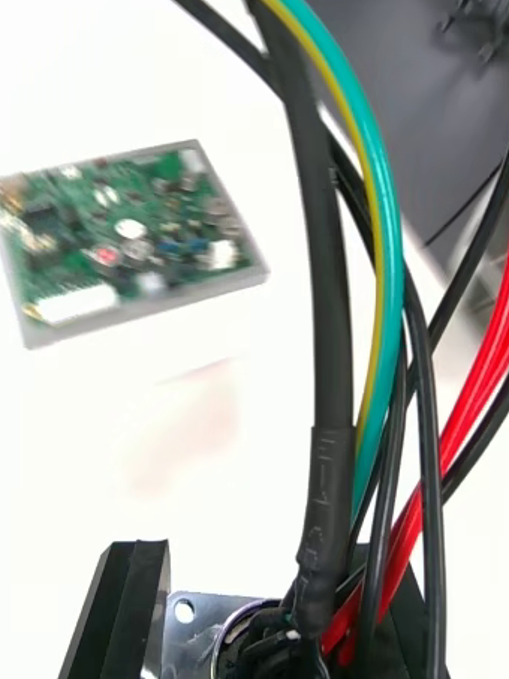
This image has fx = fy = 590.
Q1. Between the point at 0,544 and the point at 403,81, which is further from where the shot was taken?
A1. point at 403,81

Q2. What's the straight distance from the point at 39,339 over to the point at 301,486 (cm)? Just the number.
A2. 26.9

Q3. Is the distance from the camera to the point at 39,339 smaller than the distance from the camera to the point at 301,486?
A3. yes

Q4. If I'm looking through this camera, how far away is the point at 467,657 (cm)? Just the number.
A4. 50.1

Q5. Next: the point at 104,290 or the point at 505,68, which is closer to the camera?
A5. point at 104,290

